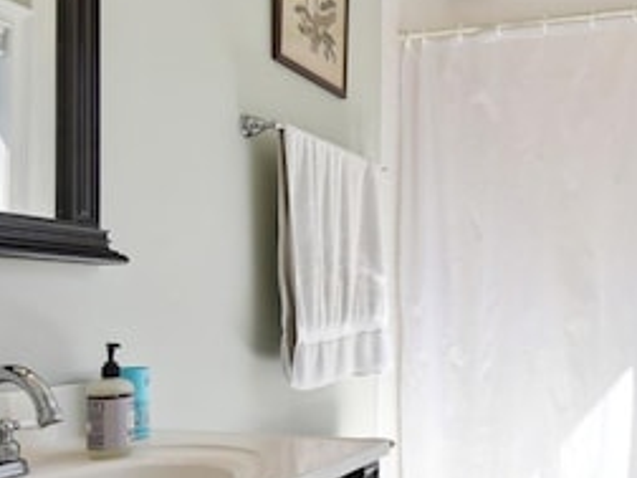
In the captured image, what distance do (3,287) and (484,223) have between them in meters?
1.50

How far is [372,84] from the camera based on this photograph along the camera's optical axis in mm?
2333

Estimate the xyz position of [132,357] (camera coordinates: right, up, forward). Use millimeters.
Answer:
(-321, -224, 1430)

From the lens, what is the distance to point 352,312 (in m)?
1.92

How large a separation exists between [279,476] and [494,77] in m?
1.77

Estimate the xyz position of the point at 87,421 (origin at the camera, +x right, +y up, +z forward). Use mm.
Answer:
(-341, -288, 1219)

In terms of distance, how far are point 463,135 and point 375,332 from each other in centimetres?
79

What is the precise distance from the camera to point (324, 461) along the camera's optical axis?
103cm

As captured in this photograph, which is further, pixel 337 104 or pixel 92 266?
pixel 337 104

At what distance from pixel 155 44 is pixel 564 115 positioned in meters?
1.29

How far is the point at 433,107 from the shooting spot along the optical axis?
8.06ft

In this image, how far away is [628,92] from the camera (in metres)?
2.14

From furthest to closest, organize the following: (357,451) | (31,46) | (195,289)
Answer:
1. (195,289)
2. (31,46)
3. (357,451)

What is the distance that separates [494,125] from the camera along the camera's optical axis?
7.73 feet

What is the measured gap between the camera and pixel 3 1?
1.27m

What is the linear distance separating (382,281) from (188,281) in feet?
2.10

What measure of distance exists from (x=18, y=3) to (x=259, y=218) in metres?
0.66

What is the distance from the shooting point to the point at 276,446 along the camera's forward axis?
1159 mm

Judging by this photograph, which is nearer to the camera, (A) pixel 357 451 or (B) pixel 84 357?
(A) pixel 357 451

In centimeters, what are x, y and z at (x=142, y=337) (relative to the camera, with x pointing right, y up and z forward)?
(-31, -19, 145)

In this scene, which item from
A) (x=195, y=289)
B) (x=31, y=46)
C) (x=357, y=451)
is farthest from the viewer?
(x=195, y=289)

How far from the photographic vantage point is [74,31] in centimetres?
134

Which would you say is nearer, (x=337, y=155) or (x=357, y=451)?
(x=357, y=451)
